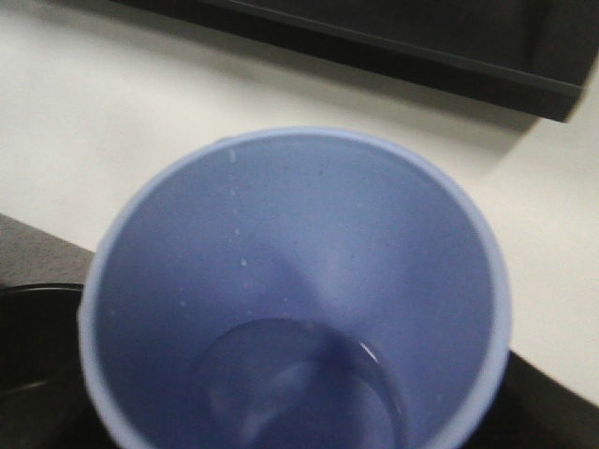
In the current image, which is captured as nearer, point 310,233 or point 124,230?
point 124,230

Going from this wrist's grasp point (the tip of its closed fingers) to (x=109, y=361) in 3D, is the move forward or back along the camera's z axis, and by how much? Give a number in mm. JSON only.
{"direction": "back", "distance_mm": 32}

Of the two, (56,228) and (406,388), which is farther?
(56,228)

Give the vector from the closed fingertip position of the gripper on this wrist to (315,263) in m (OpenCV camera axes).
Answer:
(0.003, -0.016, 0.027)

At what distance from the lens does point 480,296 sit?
4.04 inches

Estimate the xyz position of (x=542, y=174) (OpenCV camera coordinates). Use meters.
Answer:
(0.194, -0.032, 0.375)

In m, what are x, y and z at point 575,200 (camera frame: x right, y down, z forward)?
(0.221, -0.011, 0.376)

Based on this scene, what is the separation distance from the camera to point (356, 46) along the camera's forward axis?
33.1cm

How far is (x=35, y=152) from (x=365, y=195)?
501 mm

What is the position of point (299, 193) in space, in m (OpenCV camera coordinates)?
(-0.001, -0.006, 0.130)

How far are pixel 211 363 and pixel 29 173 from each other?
1.731 feet

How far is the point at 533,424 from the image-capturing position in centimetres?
6.6

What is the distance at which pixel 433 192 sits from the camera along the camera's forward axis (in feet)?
0.376

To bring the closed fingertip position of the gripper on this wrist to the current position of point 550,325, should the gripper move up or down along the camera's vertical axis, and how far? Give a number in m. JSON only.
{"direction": "down", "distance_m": 0.069}

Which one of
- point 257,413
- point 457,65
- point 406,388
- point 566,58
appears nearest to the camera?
point 406,388

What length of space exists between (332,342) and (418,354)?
60mm

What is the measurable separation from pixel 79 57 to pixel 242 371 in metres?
0.422

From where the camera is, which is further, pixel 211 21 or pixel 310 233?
pixel 211 21

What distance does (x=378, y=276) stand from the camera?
133mm

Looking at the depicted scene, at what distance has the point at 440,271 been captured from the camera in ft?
0.374

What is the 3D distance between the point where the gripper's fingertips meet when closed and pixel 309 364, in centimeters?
3.1

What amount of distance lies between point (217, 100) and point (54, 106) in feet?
0.607

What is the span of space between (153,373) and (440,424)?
0.165ft

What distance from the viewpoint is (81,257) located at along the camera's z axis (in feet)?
1.814

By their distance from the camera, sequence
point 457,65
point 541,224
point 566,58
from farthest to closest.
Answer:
1. point 541,224
2. point 457,65
3. point 566,58

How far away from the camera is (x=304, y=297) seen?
0.491 ft

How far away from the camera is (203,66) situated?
42.0 centimetres
